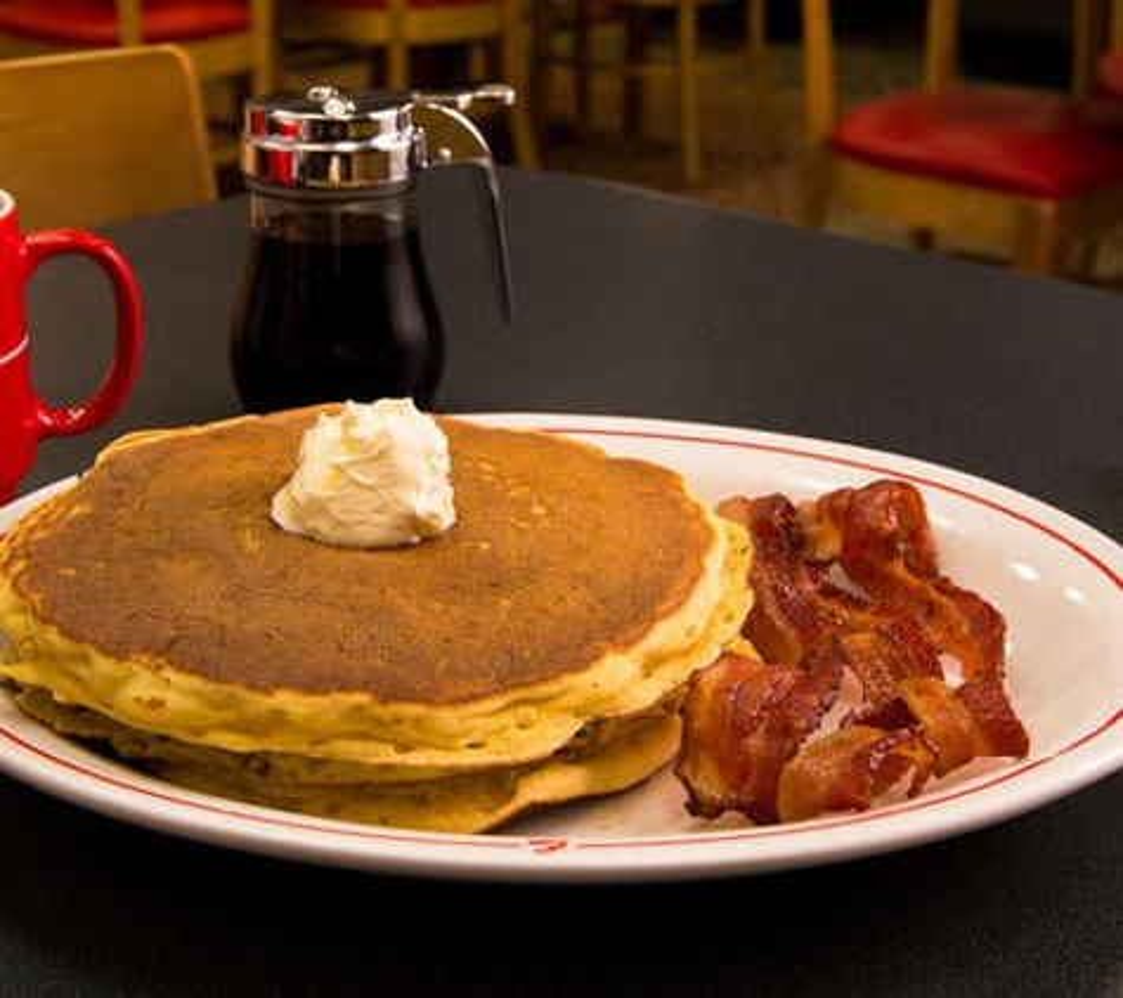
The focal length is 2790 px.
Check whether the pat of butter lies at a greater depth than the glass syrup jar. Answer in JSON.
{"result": false}
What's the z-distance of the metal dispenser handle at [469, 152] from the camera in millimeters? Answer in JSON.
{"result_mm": 1059}
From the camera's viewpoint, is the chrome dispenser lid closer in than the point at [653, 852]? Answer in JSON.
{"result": false}
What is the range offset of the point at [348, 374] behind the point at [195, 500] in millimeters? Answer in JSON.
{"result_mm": 199}
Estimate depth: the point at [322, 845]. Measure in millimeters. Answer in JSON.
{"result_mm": 729}
